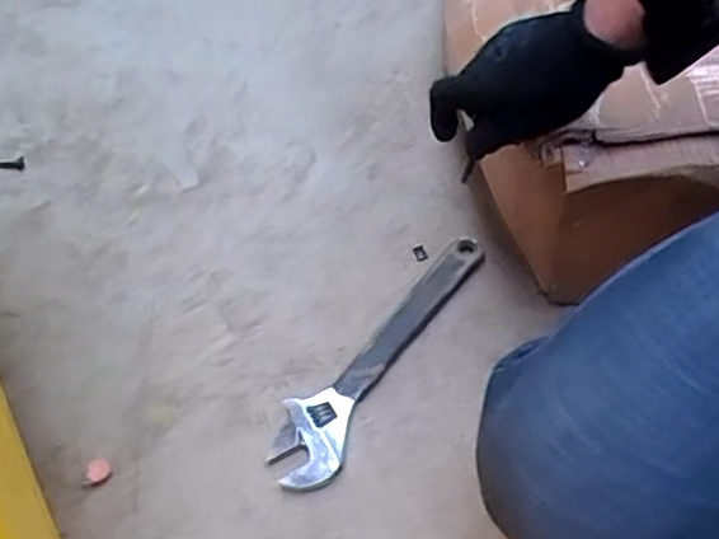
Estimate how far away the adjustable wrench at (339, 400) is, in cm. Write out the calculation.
Edges: (460, 237), (288, 490)
Actual span across the view ~ 27.9 cm
Span in the image = sqrt((460 - 288)**2 + (490 - 237)**2) = 306 px
Focal length ~ 740 px
Distance from the camera = focal length * actual span / span in the image = 740 * 27.9 / 306 = 67.5 cm
